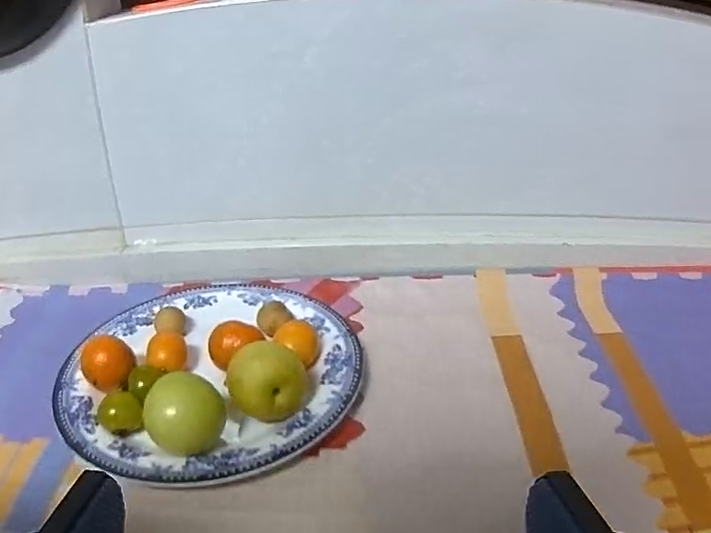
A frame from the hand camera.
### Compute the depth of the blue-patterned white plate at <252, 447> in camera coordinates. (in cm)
32.6 cm.

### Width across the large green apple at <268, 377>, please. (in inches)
1.9 in.

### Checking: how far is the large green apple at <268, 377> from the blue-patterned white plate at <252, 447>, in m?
0.043 m.

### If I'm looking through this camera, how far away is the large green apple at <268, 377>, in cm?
33.5 cm.

